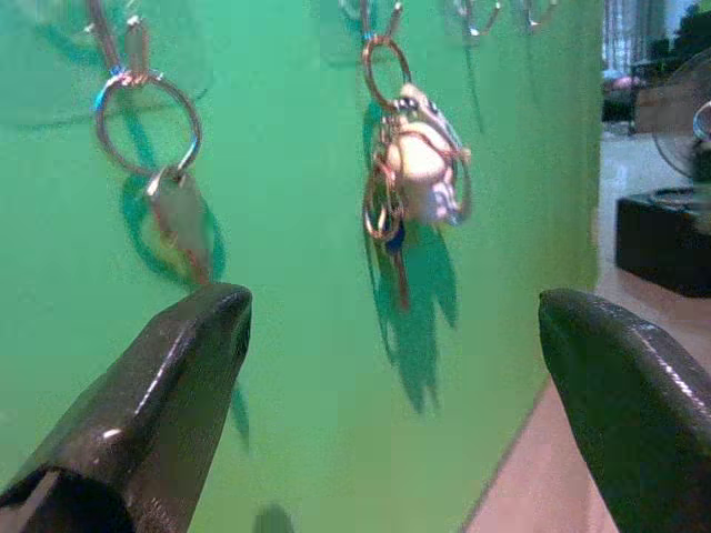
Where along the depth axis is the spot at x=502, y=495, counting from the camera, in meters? Its depth is about 0.356 meters.
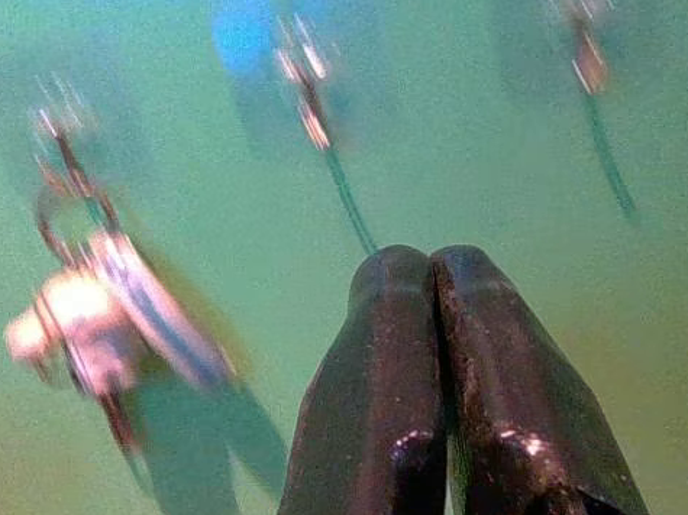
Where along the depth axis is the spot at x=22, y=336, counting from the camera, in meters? Its depth is about 0.195 meters.
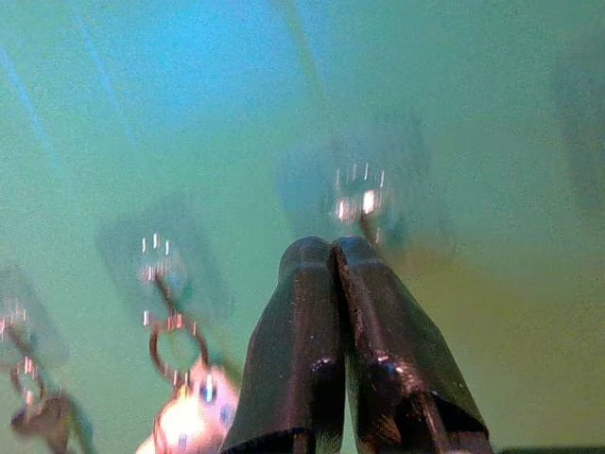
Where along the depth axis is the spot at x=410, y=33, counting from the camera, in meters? Its depth is about 0.109 meters.
